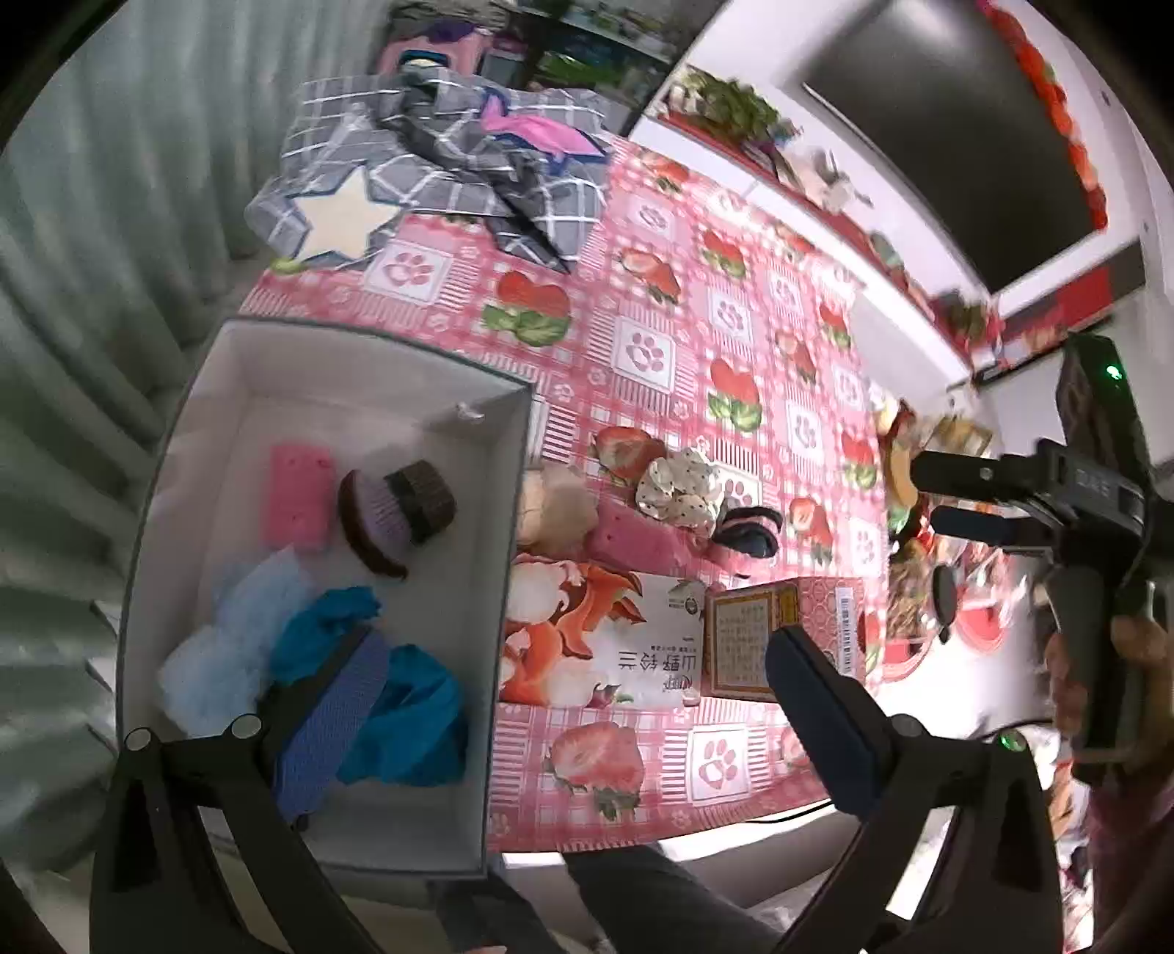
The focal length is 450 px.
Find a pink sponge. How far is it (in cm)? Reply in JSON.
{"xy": [298, 499], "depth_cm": 25.3}
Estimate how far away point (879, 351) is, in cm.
212.9
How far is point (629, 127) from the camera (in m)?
1.310
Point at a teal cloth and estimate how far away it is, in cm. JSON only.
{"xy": [412, 719], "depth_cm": 19.3}
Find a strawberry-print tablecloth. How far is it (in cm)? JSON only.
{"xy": [661, 308], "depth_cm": 46.9}
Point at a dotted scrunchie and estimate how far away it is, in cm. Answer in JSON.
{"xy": [679, 488], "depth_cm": 35.9}
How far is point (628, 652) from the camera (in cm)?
27.3
